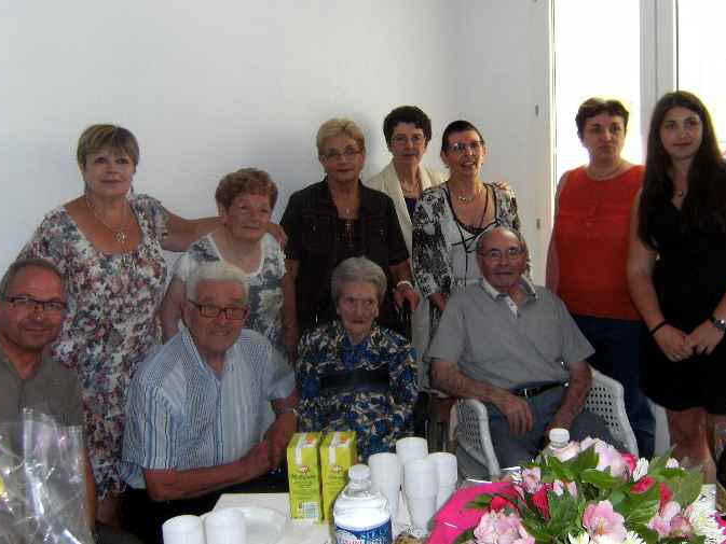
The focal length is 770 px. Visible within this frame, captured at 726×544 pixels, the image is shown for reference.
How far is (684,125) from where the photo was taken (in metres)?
2.54

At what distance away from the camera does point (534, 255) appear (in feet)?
15.1

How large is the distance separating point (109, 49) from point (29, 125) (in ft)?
1.46

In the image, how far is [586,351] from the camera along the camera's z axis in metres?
2.88

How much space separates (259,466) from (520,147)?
292 centimetres

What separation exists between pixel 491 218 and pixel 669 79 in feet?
4.35

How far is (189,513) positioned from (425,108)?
304 centimetres

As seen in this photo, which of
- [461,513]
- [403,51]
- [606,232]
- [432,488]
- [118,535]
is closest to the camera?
[461,513]

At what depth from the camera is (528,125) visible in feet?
14.9

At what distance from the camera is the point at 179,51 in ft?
10.2

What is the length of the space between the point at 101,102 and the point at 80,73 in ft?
0.42

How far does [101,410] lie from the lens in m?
2.58

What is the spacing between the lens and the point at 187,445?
7.42 feet

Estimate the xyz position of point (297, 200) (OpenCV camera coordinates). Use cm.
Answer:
(-27, -30, 320)

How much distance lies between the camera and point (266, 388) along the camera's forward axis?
2.50m

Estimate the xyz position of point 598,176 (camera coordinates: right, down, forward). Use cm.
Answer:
(95, -39, 309)

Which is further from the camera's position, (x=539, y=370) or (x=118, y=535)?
(x=539, y=370)

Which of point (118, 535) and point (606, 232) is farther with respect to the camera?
point (606, 232)

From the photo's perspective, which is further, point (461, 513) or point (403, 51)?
point (403, 51)

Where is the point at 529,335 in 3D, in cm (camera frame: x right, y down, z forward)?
(62, 24, 284)

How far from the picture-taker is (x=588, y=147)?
10.2ft

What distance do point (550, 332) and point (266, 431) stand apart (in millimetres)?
1117

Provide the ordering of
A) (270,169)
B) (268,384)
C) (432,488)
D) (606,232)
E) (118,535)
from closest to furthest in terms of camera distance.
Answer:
1. (432,488)
2. (118,535)
3. (268,384)
4. (606,232)
5. (270,169)
